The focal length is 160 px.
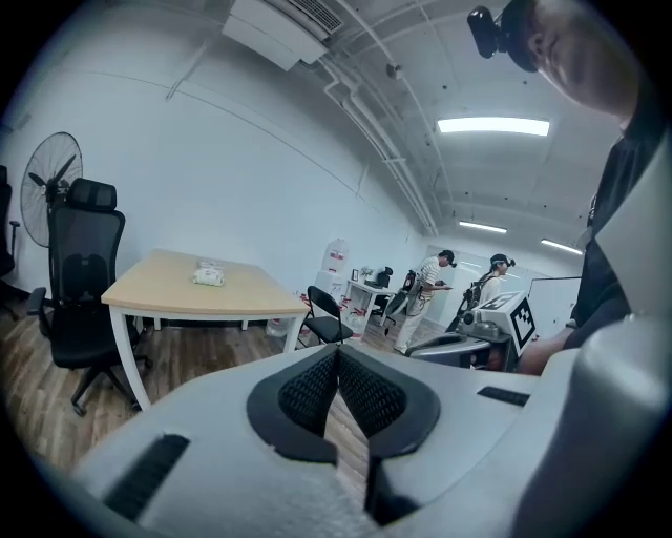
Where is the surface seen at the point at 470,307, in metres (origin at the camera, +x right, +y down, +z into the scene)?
(1.554, 0.484, 1.484)

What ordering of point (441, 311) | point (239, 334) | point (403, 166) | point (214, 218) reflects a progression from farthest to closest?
point (441, 311) > point (403, 166) > point (239, 334) > point (214, 218)

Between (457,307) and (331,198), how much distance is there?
4.59 m

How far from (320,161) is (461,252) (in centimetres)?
471.4

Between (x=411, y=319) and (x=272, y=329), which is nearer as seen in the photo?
(x=272, y=329)

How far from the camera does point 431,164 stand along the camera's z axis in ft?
9.88

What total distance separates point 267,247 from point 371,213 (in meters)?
1.95

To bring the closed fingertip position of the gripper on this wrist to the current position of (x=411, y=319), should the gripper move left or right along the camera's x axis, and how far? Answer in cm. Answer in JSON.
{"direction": "right", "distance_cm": 104.4}

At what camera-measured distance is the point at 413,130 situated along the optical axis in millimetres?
2286

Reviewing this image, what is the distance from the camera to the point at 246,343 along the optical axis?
1.40m

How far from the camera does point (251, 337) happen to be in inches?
59.80

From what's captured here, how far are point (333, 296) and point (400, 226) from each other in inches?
103.52

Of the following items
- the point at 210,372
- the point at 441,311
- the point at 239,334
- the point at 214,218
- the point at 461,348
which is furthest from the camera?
the point at 441,311

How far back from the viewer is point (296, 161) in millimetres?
1645

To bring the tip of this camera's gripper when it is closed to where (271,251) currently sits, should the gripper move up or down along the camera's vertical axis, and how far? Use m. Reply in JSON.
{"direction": "up", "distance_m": 0.211}

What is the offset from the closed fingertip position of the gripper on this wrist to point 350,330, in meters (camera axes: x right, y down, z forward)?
(0.130, 0.606, 1.429)

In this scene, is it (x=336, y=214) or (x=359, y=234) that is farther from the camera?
(x=359, y=234)

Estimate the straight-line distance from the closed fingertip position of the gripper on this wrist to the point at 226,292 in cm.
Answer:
88.5

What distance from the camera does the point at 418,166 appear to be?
2.83 m

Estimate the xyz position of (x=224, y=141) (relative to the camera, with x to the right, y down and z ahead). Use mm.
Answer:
(-1064, -1179, 1082)

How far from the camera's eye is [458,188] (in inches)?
131.15

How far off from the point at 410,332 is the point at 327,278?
1410mm

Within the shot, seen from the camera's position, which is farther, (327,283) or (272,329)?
(327,283)

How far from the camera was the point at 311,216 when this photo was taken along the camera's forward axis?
6.476 ft

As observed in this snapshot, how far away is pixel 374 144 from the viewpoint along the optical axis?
1.92 meters

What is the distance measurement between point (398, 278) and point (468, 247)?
2.48 m

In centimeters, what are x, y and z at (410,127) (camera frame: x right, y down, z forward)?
(135.6, -255.2, 222.5)
